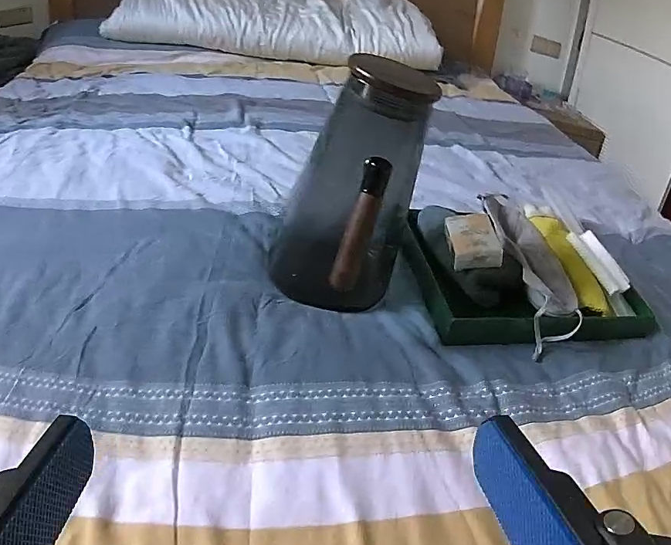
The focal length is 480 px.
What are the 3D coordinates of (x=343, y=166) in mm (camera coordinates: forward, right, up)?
(418, 8, 94)

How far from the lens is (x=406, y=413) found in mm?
381

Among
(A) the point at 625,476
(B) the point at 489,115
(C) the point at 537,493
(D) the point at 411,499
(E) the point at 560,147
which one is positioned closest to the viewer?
(C) the point at 537,493

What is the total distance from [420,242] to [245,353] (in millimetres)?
291

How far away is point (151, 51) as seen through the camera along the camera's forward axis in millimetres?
1298

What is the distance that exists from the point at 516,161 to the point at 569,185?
12.7cm

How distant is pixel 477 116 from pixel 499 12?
0.934 metres

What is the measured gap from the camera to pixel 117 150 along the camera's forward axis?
29.06 inches

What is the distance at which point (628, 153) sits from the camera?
1.702 m

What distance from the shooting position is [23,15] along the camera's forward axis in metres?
1.477

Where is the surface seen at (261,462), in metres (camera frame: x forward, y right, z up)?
(0.324, -0.052, -0.138)

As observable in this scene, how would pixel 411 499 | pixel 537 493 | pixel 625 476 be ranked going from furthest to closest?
pixel 625 476
pixel 411 499
pixel 537 493

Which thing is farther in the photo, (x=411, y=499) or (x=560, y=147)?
(x=560, y=147)

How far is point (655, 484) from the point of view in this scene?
342 millimetres

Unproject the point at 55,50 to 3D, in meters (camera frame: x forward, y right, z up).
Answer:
(1.253, -0.897, 0.753)

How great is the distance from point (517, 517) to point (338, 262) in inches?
12.75

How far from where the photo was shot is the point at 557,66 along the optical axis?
6.575 feet

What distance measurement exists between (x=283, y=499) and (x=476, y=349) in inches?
9.92

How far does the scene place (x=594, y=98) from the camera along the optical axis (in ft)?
6.170

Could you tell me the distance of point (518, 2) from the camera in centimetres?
180.0

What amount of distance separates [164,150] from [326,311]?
458 mm

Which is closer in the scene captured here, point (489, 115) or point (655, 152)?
point (489, 115)

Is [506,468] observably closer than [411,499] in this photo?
Yes
